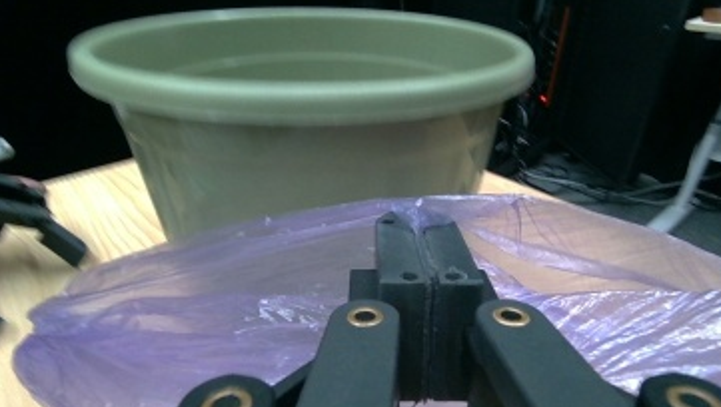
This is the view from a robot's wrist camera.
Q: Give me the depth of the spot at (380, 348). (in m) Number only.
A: 0.062
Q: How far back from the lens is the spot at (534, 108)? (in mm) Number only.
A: 1935
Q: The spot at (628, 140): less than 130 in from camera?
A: Yes
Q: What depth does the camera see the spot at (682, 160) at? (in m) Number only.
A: 1.688
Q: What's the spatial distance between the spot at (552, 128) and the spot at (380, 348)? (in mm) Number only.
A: 2181
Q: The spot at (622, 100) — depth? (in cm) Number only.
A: 156.5
